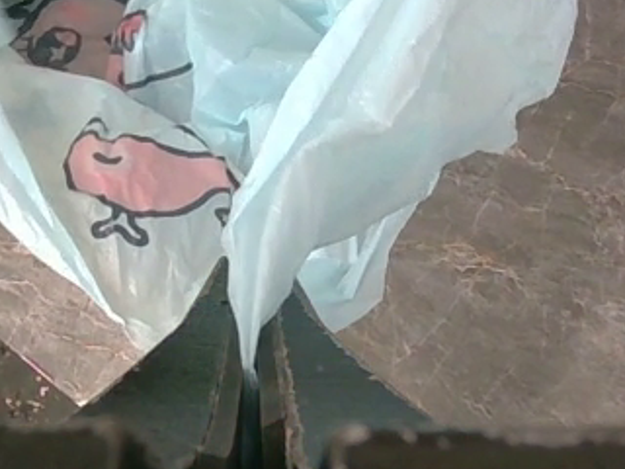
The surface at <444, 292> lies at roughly 0.292 m from the camera.
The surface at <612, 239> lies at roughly 0.286 m from the camera.
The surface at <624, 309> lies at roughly 0.280 m from the camera.
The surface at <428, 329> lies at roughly 0.291 m from the camera.
